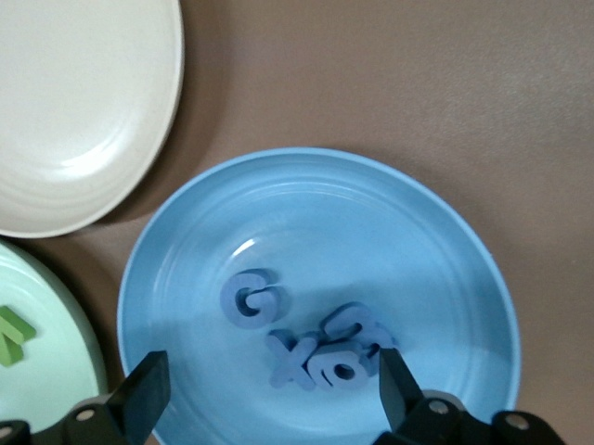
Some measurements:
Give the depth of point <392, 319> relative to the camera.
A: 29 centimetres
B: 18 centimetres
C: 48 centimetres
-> B
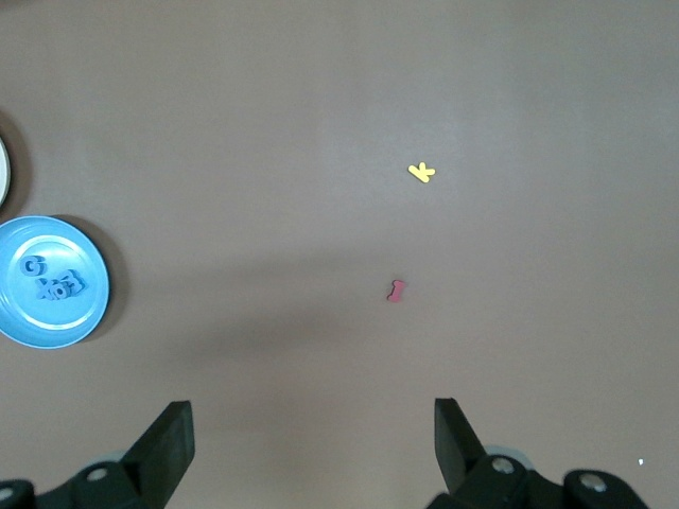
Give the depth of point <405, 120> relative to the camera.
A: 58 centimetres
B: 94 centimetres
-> A
